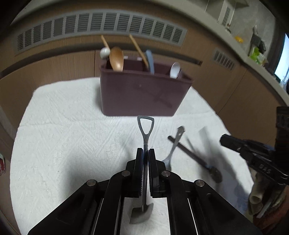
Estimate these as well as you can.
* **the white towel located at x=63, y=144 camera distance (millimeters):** 158
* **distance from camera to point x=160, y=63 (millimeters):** 235
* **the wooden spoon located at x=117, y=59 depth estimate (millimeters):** 190
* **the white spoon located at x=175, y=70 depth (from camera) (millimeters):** 239
